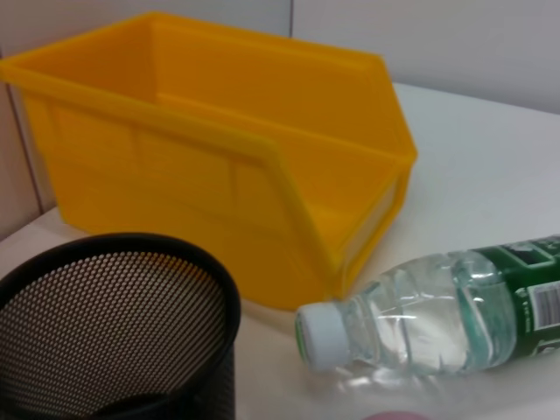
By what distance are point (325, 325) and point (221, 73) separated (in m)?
0.219

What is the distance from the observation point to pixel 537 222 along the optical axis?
395 millimetres

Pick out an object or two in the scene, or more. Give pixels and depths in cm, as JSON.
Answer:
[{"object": "trash can", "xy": [228, 166], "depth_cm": 25.7}]

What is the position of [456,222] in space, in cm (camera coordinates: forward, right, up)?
(39.2, 13.3, -0.8)

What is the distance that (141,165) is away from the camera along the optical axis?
29.1 cm

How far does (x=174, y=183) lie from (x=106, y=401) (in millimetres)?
113

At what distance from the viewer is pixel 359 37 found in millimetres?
637

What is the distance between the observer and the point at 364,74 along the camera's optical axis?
13.41 inches

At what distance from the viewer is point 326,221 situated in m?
0.386

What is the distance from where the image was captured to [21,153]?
35.7 cm

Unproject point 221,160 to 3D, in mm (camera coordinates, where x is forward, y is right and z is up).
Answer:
(257, -25, 25)

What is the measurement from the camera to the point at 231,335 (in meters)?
0.164

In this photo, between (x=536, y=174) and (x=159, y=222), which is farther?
(x=536, y=174)

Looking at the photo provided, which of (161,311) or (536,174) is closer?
(161,311)

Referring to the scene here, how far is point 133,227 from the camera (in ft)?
1.083

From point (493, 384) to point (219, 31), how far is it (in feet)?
0.934

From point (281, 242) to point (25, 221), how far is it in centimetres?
20.5
